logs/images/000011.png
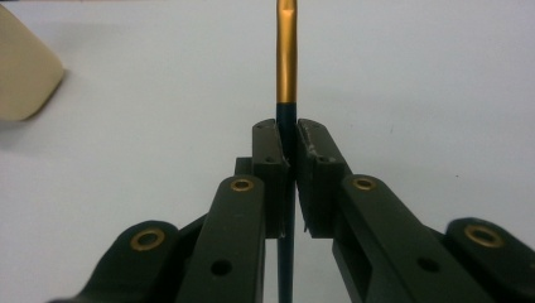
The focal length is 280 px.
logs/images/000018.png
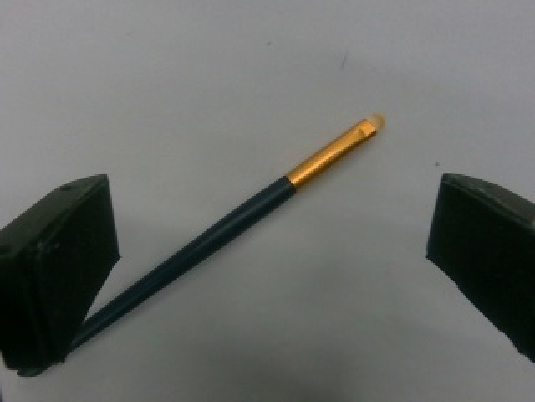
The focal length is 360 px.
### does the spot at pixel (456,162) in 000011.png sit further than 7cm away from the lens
Yep.

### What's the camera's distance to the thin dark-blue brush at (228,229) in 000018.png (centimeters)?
About 12.3cm.

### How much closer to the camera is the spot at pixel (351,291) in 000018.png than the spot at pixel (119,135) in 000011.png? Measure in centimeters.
11.6cm.

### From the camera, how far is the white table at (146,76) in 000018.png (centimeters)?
About 12.9cm.

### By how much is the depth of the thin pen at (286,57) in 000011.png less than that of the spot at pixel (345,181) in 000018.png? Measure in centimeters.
3.4cm.

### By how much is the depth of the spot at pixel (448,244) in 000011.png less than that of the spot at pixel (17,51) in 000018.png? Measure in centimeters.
6.2cm.

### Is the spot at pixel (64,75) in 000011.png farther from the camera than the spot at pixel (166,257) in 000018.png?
Yep.

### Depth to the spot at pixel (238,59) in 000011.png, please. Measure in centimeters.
About 26.6cm.

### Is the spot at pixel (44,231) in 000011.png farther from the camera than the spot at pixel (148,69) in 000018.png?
Yep.

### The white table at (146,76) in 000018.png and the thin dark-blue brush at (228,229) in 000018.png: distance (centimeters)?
About 6.3cm.

